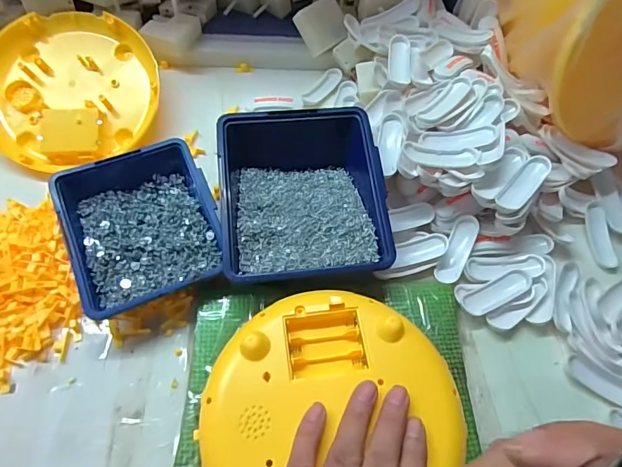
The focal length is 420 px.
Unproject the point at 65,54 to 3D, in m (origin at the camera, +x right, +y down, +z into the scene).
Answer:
(-0.287, -0.209, 0.487)

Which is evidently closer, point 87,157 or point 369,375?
point 369,375

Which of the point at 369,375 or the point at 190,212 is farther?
the point at 190,212

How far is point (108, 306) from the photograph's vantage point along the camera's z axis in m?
0.331

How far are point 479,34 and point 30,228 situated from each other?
51.7 centimetres

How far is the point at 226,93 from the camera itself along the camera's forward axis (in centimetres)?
52.4

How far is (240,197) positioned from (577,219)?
0.349 metres

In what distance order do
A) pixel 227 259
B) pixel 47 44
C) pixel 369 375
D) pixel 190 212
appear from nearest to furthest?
pixel 369 375 → pixel 227 259 → pixel 190 212 → pixel 47 44

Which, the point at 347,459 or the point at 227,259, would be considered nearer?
the point at 347,459

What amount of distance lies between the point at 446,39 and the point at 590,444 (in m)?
0.455

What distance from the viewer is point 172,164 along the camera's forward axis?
41.3cm

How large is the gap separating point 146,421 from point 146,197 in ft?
0.645

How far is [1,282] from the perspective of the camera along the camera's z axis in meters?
0.360

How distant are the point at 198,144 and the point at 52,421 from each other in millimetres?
296

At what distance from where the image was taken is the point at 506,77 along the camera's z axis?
47.0 centimetres

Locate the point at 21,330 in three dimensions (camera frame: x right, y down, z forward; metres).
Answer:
(-0.241, 0.080, 0.348)

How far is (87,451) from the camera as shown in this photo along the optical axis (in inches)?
12.23

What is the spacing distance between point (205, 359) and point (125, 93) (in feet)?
1.091

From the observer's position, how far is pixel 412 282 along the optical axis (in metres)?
0.389

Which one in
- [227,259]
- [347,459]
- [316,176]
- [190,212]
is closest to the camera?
[347,459]

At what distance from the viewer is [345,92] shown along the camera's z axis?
1.693ft

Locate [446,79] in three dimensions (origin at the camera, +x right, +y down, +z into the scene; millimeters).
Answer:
(142, -161, 438)

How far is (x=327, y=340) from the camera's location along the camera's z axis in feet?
1.057
